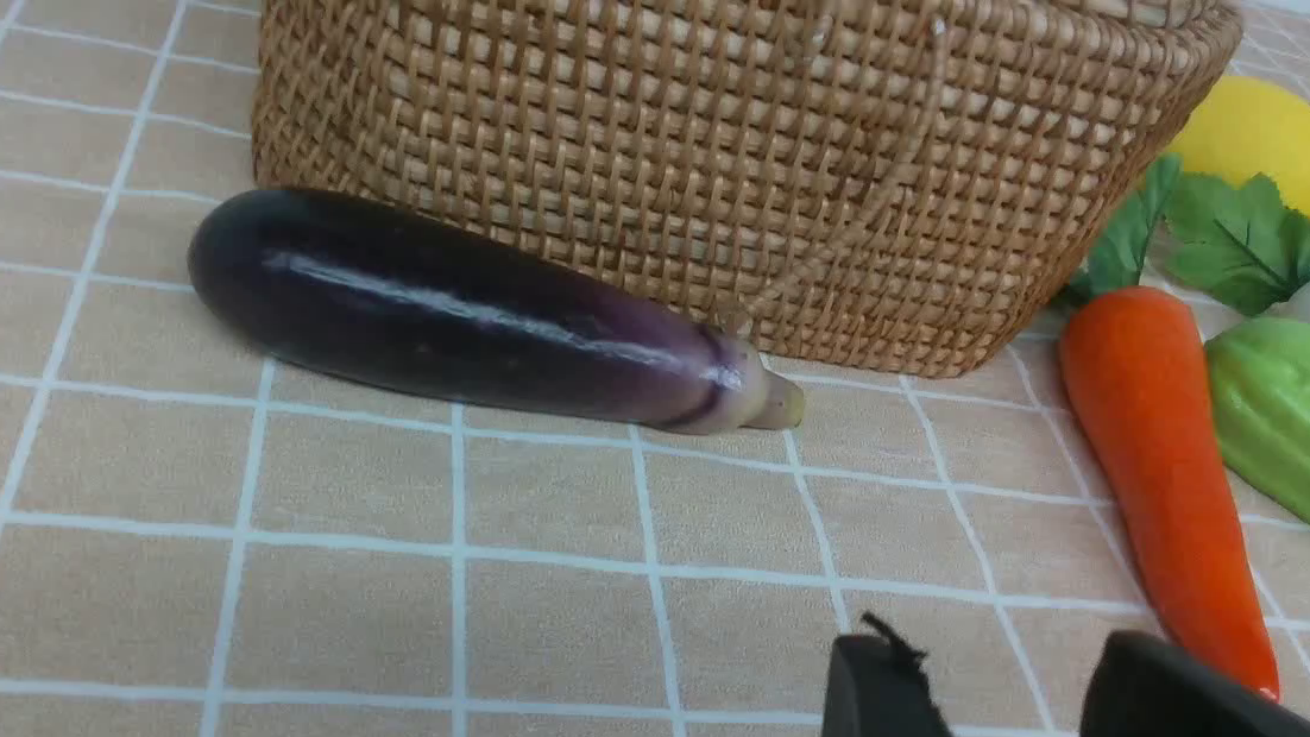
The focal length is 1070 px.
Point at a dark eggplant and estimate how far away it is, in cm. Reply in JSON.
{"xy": [371, 293], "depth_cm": 25.6}
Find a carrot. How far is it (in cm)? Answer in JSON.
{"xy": [1132, 352], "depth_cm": 33.9}
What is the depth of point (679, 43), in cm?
26.8
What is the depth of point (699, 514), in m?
0.292
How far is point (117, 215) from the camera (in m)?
0.310
